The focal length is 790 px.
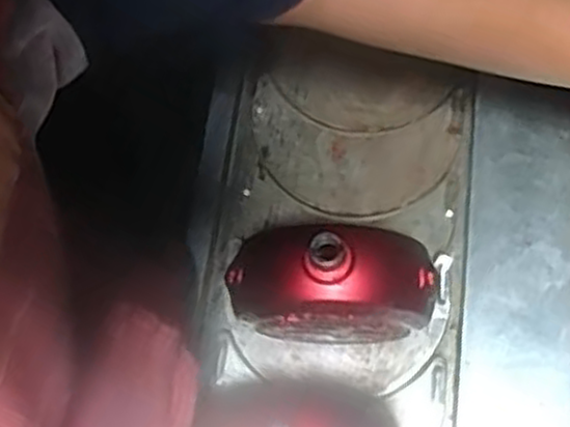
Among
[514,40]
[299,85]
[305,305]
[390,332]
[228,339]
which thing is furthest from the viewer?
[299,85]

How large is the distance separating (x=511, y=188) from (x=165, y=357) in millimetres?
322

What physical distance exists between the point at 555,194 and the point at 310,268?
247mm

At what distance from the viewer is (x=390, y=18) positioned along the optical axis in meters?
0.39

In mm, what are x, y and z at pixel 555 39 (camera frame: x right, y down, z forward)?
(135, -87, 392)

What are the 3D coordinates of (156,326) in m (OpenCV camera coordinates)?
(-0.072, 0.064, 0.441)

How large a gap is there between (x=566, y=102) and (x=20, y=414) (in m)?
0.52

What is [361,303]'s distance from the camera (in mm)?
491

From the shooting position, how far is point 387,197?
0.65 metres

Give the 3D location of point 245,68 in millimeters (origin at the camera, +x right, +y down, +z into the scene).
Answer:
(-35, -129, 698)

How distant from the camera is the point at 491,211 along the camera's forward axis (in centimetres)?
62.1

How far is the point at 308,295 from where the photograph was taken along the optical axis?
49.1 cm

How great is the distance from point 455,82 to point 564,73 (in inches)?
10.12

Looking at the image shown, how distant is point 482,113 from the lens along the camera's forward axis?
0.65 metres

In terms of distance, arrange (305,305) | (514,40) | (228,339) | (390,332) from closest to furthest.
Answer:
(514,40), (305,305), (390,332), (228,339)

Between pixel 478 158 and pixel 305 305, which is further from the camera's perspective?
pixel 478 158

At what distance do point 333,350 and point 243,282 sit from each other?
125 millimetres

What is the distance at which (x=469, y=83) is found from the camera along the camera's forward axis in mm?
659

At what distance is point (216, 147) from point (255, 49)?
3.69 inches

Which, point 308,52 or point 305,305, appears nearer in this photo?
point 305,305

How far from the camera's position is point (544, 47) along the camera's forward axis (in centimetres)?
39.6

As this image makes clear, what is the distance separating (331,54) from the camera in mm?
691

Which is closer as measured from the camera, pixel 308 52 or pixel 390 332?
pixel 390 332
